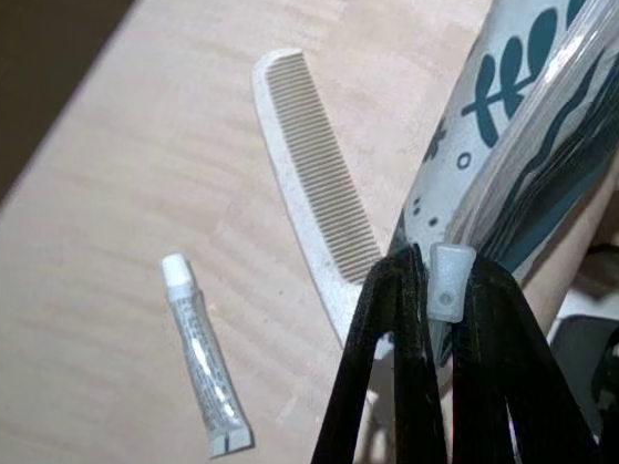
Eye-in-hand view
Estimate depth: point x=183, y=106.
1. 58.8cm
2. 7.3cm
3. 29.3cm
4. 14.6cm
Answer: 3
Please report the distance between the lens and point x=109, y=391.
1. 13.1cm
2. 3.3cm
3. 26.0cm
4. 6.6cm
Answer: 3
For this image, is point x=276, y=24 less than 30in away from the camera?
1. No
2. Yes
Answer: 2
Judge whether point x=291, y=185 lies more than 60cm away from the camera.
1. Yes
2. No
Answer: 2
